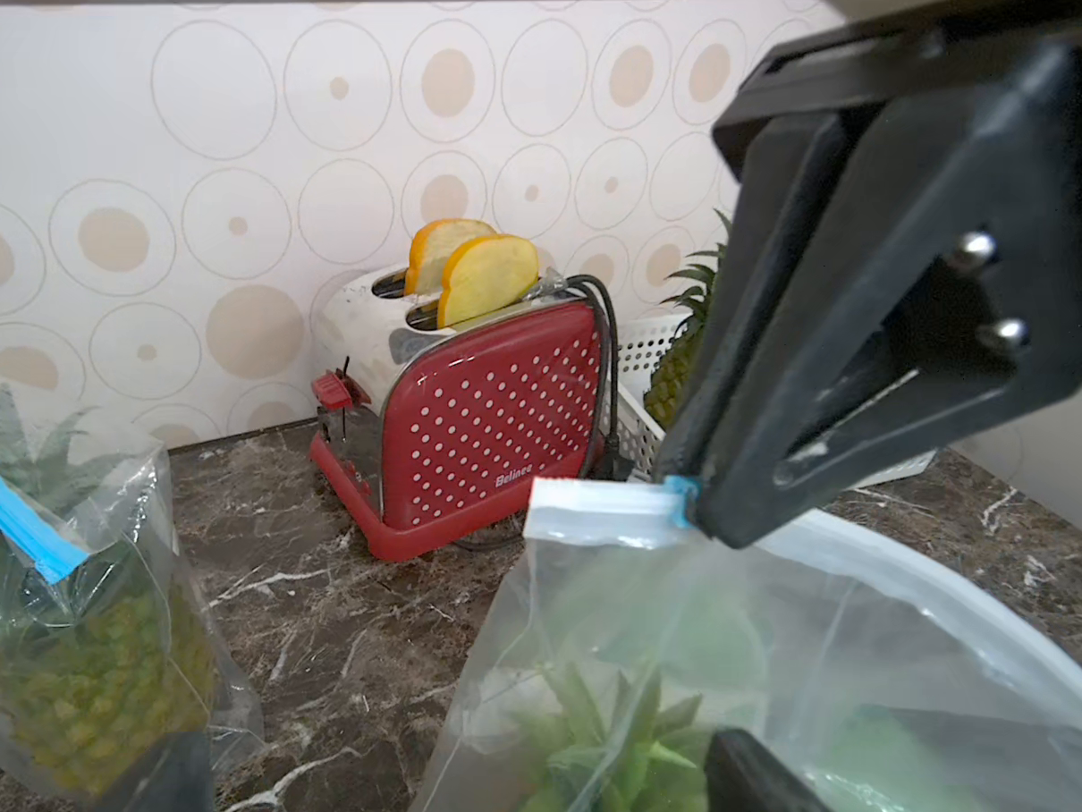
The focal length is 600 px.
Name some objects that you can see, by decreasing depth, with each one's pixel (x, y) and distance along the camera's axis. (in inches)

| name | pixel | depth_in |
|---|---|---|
| yellow bread slice | [433, 246] | 21.2 |
| yellow bread slice | [484, 275] | 20.0 |
| red polka dot toaster | [429, 436] | 18.9 |

